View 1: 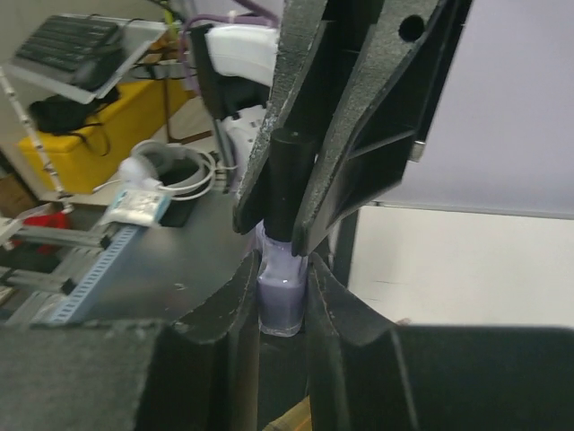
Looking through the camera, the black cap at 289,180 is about 10.7 centimeters away.
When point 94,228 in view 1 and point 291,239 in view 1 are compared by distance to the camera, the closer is point 291,239 in view 1.
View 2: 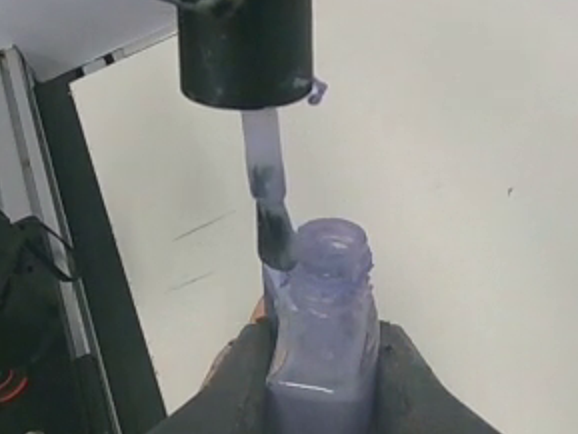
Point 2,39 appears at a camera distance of 74.5 centimeters.
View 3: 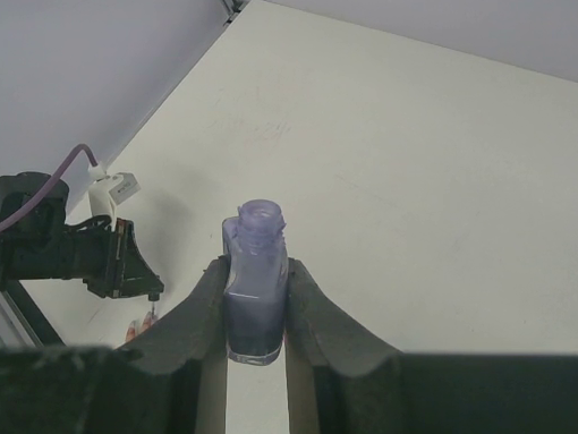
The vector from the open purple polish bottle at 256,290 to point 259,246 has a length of 1.4 centimeters.
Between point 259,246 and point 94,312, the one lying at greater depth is point 94,312.
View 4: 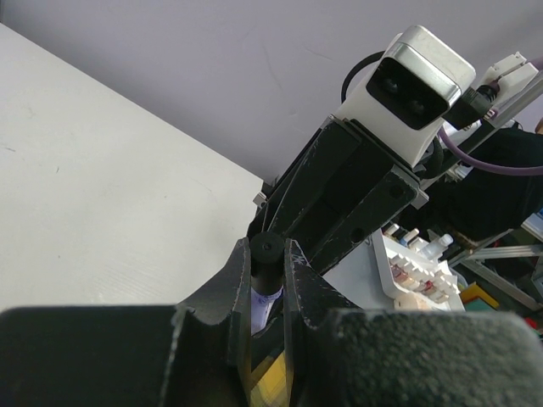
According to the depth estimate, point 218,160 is 77.7 centimeters from the camera.
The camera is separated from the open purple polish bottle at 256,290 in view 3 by 11.7 centimeters.
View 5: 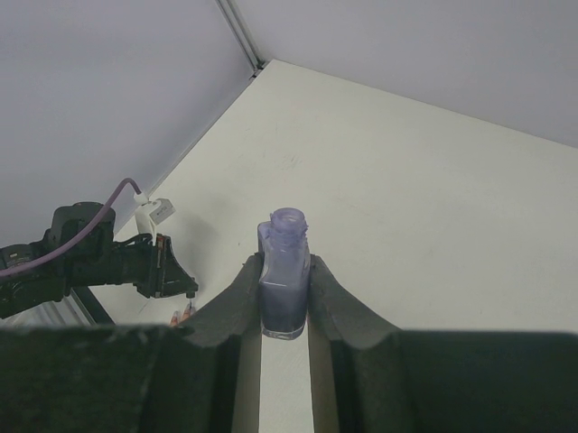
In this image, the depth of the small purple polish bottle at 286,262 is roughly 12.3 centimeters.
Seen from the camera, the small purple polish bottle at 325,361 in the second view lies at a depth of 11.4 centimeters.
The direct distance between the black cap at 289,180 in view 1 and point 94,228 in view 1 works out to 84.8 centimeters.
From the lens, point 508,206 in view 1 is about 79.9 centimeters away.
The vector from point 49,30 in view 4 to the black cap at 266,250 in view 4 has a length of 84.7 centimeters.
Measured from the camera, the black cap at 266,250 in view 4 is 13.2 centimeters away.
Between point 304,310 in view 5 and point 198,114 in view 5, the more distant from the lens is point 198,114 in view 5.
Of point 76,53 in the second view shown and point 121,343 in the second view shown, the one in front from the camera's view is point 121,343 in the second view shown.
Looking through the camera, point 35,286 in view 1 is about 70.3 centimeters away.
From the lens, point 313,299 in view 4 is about 8.3 centimeters away.
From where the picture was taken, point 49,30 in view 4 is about 70.7 centimeters away.
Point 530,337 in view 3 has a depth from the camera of 47.1 centimeters.
